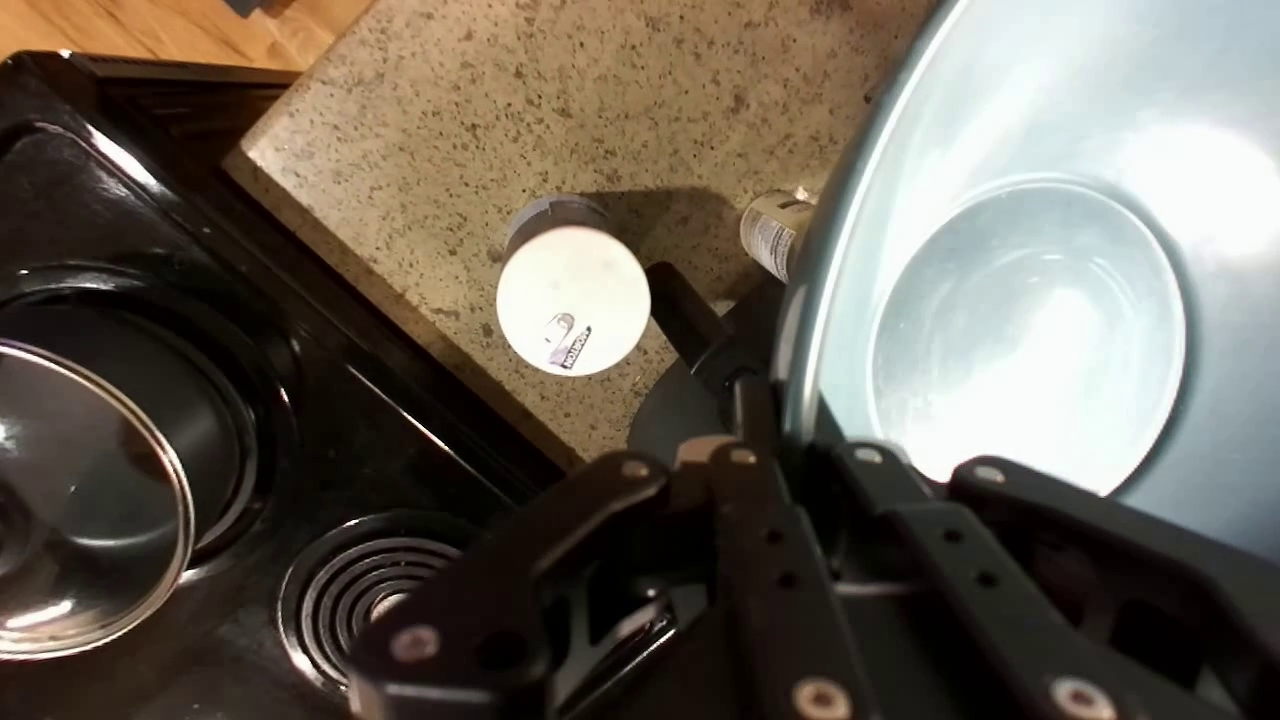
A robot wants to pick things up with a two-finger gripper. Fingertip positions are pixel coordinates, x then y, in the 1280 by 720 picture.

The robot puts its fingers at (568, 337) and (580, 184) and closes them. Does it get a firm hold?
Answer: No

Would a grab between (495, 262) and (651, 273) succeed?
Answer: Yes

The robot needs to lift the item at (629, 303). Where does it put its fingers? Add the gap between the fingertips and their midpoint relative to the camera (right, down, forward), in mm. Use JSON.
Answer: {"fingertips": [[494, 277], [649, 272]], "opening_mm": 90, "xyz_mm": [-42, -50, 427]}

